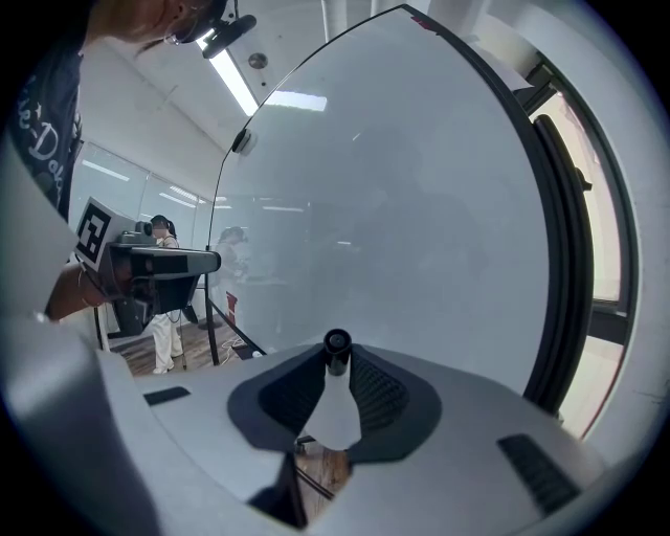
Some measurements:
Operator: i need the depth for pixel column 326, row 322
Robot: 0.197 m
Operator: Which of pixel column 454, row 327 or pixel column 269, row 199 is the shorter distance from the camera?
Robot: pixel column 454, row 327
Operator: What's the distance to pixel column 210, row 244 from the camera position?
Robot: 0.749 m
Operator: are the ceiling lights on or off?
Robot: the ceiling lights are on.
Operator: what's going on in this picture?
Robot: a fisheye view over a grey gripper shows a large whiteboard in a bright room, with someone close by on the left holding a device with a black and white square marker and another person in light trousers standing farther back.
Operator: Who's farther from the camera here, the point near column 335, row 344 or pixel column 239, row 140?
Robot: pixel column 239, row 140
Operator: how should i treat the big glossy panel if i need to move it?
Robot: hold it by the frame, gently
